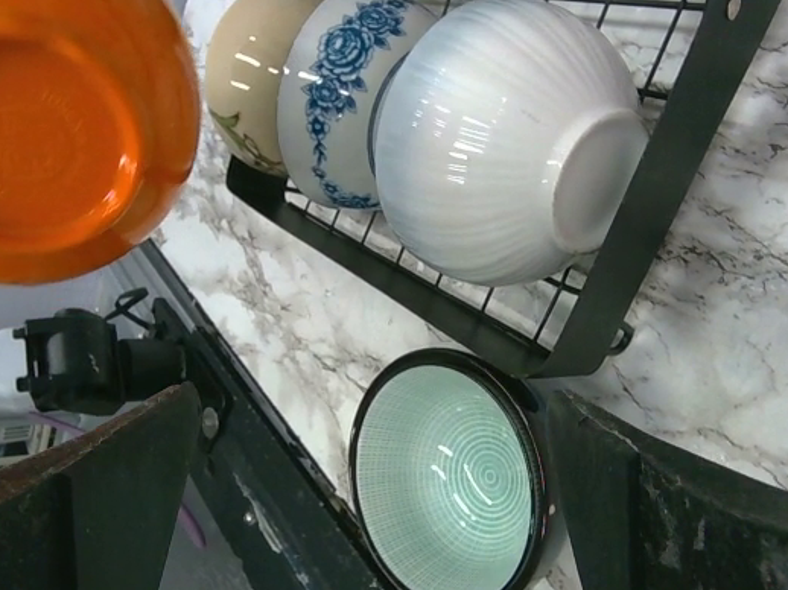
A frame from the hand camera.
The gap between the jaw tips and the blue-patterned at (346,49) is about 0.186 m.
From the end effector fingertips to the white ribbed bowl at (511,140) it is 0.108 m.
The photo places the beige bowl at (254,37) at a depth of 0.319 m.
Measured sideways from the fingers, the position of the beige bowl at (254,37) is 0.067 m left.
